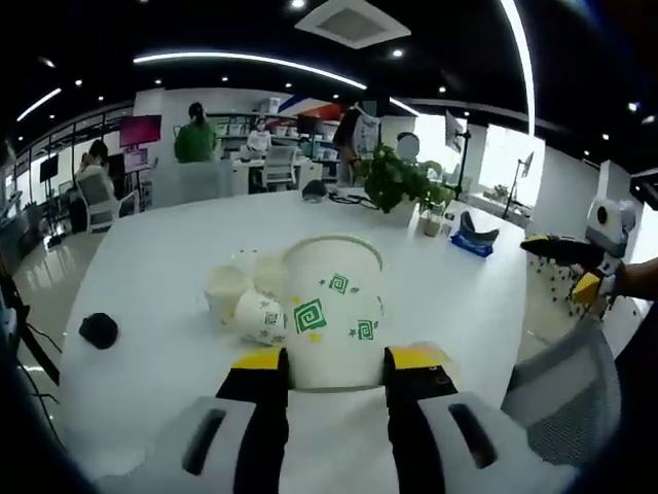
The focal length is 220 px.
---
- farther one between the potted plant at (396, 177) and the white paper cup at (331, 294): the potted plant
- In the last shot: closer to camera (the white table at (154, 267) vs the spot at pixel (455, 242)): the white table at (154, 267)
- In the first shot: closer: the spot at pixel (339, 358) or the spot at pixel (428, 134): the spot at pixel (339, 358)
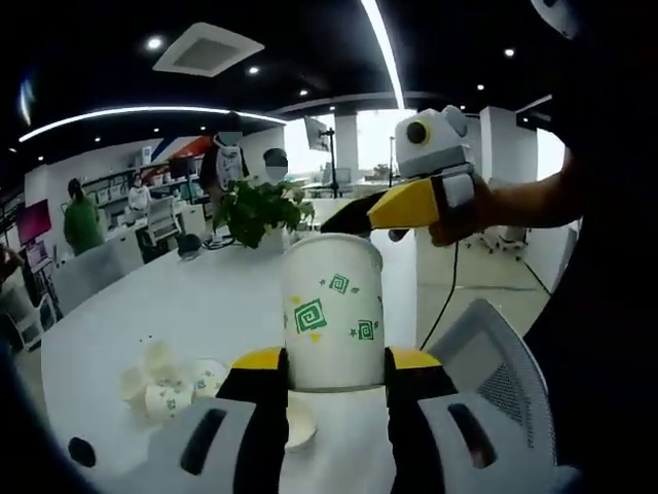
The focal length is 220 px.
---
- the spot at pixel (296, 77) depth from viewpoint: 3.295m
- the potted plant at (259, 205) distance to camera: 0.732m
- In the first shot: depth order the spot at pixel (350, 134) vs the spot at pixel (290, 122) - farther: the spot at pixel (290, 122)
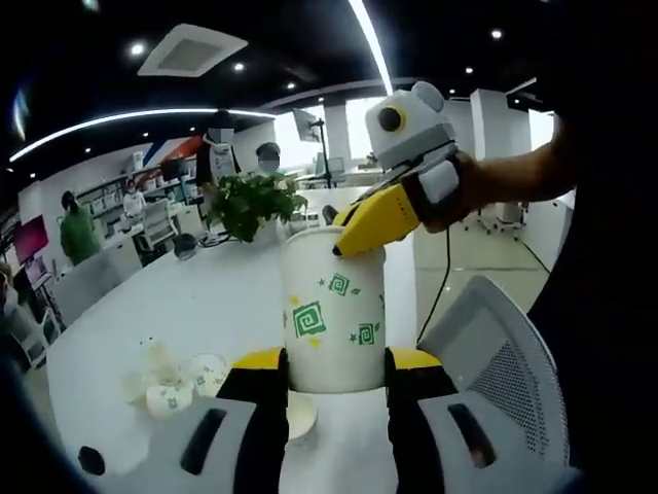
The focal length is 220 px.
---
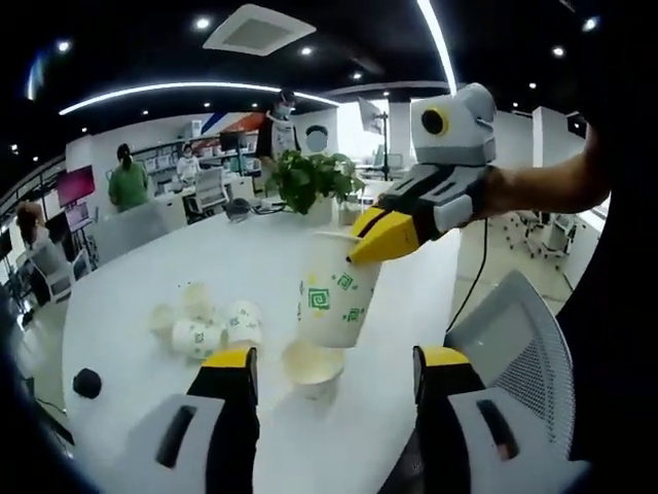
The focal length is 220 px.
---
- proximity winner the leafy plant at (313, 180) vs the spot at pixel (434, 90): the leafy plant at (313, 180)
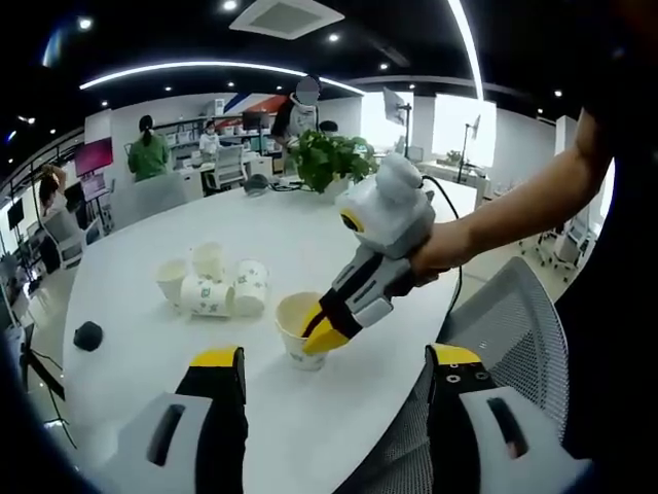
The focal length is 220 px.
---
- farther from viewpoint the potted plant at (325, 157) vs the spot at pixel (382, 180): the potted plant at (325, 157)
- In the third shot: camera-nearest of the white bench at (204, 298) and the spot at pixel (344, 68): the white bench at (204, 298)
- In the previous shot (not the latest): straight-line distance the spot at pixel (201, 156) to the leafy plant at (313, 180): 5.153m
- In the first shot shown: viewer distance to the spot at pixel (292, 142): 4.996m
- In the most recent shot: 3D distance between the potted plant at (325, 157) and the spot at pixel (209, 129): 4.014m
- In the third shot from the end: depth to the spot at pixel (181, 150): 4.503m
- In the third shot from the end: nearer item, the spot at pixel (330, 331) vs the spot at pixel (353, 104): the spot at pixel (330, 331)
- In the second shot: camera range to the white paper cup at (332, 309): 0.098m
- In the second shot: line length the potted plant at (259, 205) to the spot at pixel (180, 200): 3.471m
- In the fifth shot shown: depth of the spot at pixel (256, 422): 0.183m
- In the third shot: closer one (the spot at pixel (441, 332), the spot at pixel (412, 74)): the spot at pixel (441, 332)
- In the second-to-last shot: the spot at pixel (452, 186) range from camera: 0.146m
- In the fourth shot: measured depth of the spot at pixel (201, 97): 3.464m
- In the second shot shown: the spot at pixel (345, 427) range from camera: 0.236m
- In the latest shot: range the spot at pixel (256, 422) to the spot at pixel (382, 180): 0.293m
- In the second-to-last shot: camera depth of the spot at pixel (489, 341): 0.246m
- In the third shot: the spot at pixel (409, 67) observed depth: 3.076m
